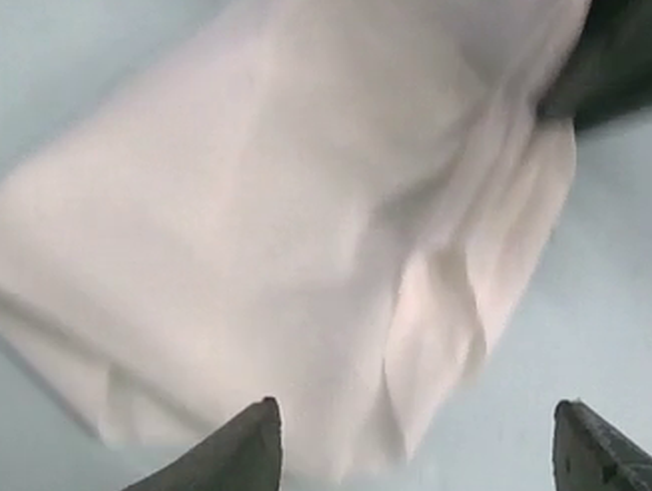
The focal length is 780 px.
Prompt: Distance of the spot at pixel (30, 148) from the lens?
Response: 0.211 metres

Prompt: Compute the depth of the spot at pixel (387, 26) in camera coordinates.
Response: 0.255 metres

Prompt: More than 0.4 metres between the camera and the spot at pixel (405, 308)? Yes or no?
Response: no

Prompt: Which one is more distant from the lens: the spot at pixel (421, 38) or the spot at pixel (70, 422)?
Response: the spot at pixel (421, 38)

